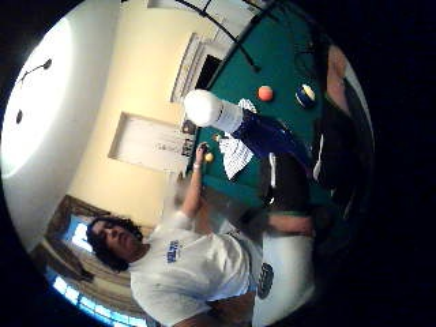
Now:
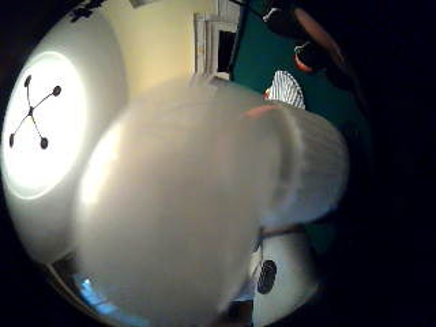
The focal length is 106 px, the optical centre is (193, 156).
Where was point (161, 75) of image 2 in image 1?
[141, 80]
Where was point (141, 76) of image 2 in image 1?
[122, 75]
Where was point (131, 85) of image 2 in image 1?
[110, 81]
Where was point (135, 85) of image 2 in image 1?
[114, 82]
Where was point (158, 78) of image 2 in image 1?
[138, 82]
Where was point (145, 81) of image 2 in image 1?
[124, 81]
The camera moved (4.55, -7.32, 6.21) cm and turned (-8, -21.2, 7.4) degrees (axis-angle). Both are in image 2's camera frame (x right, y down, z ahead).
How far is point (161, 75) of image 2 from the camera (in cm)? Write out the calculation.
In image 1: (141, 80)
Lens distortion: too large to triangulate
Estimated depth ≈ 242.6 cm
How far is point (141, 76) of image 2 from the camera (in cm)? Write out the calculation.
In image 1: (122, 75)
Lens distortion: too large to triangulate
Estimated depth ≈ 241.1 cm
